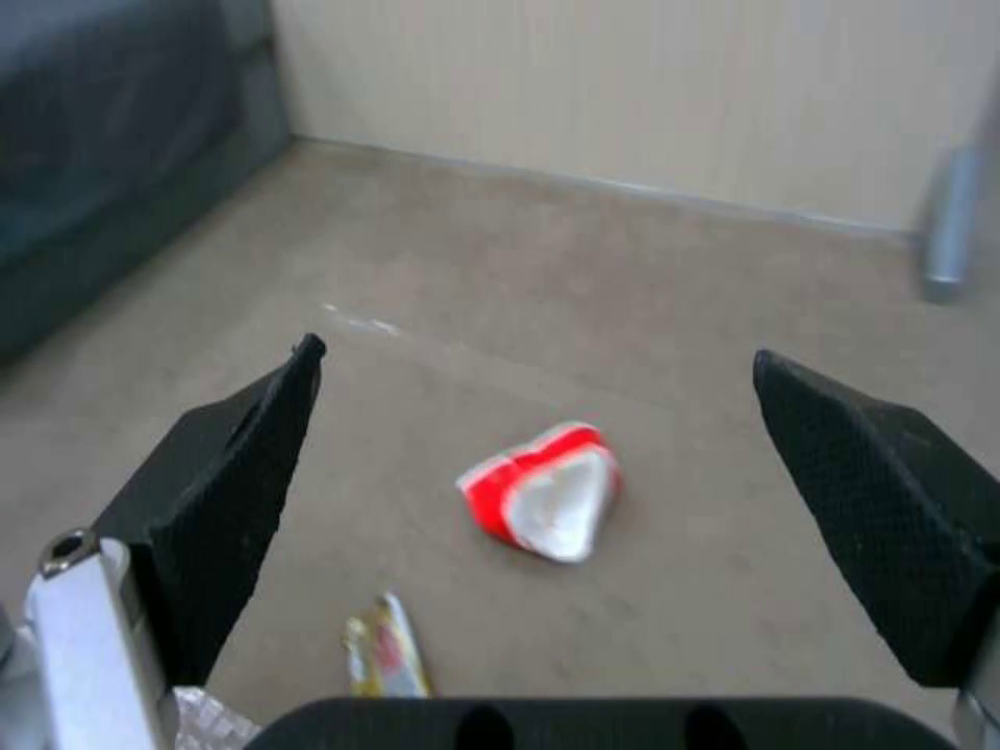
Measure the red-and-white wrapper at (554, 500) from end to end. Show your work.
Real size ≈ 14.1 cm
Endpoints: (488, 533), (618, 469)
Size in pixels = √((618 - 488)² + (533 - 469)²) = 145 px
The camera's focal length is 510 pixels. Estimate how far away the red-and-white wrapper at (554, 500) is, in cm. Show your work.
Depth = focal length · real size / size in pixels = 510 · 14.1 / 145 = 49.6 cm
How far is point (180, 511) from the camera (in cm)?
7.0
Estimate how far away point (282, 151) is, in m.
1.159
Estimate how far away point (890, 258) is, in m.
0.768
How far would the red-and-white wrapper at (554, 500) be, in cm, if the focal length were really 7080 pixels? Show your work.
Depth = focal length · real size / size in pixels = 7080 · 14.1 / 145 = 688.5 cm
